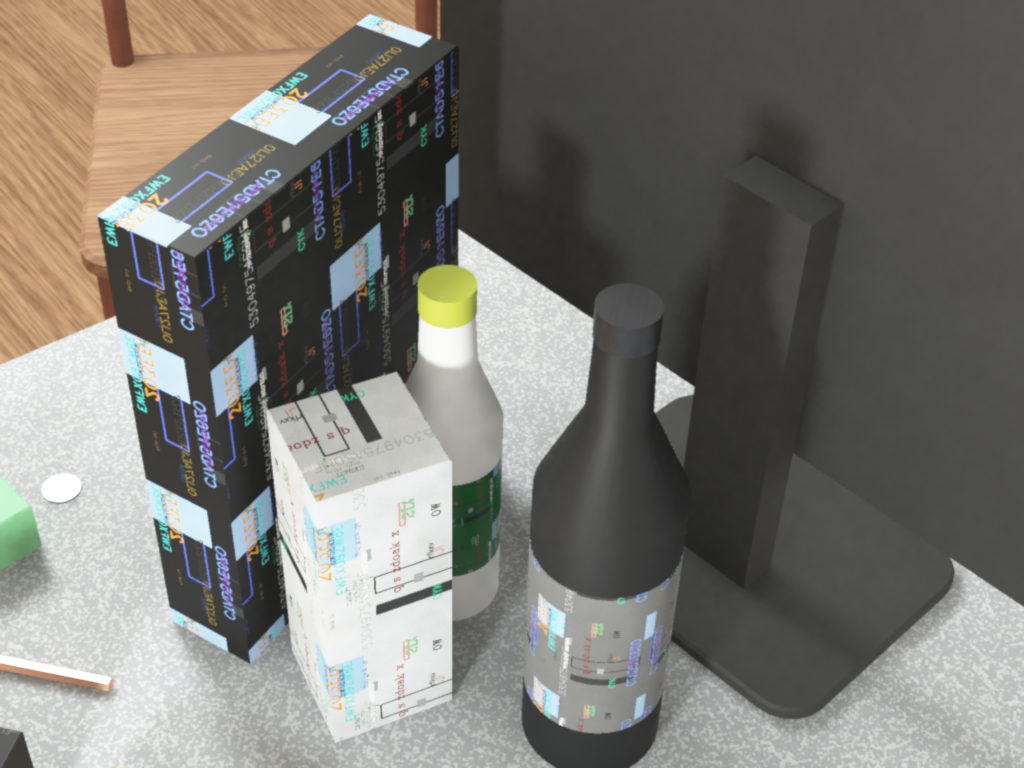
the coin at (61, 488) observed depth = 1.031 metres
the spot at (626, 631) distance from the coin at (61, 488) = 0.409 metres
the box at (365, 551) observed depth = 0.807 metres
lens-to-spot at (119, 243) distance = 0.761 metres
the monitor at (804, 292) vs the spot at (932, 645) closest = the monitor at (804, 292)
